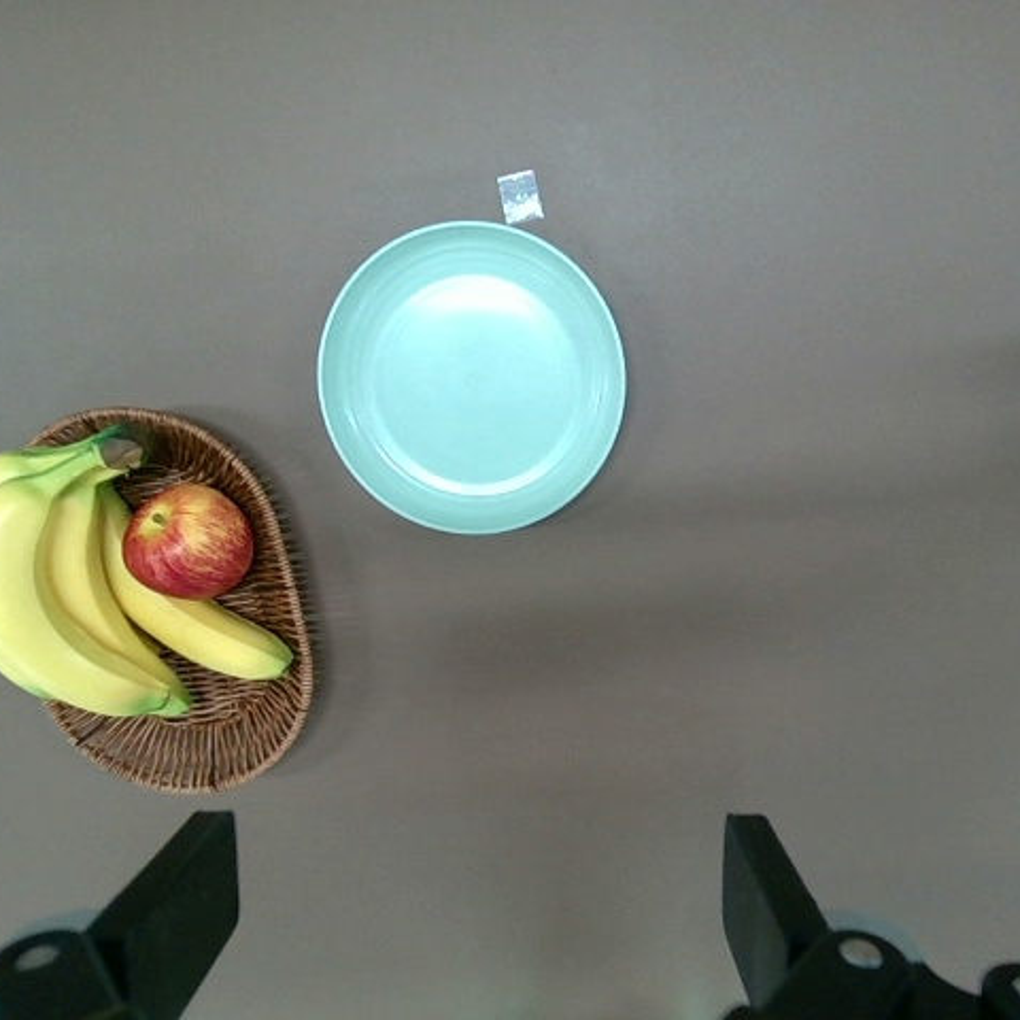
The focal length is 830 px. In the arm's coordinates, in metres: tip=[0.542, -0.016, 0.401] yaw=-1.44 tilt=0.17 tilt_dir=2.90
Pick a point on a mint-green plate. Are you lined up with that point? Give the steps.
Mint-green plate: at (470, 362)
Going straight down, the gripper lands at: (557, 465)
Error right in the picture: about -0.057 m
Error up in the picture: about 0.067 m
Picture right, in the arm's axes = (cos(yaw), sin(yaw)) = (cos(-1.44), sin(-1.44)) = (0.130, -0.991)
Picture up, in the arm's axes = (-sin(yaw), cos(yaw)) = (0.991, 0.130)
Move = error right * picture right + error up * picture up = -0.057 * (0.130, -0.991) + 0.067 * (0.991, 0.130) = (0.059, 0.065) m
Goal = tip + move = (0.542, -0.016) + (0.059, 0.065) = (0.601, 0.049) m
Length of the move = sqrt(0.059^2 + 0.065^2) = 0.088 m
Lined up (within 0.02 m)? 0.088 >= 0.02, so no
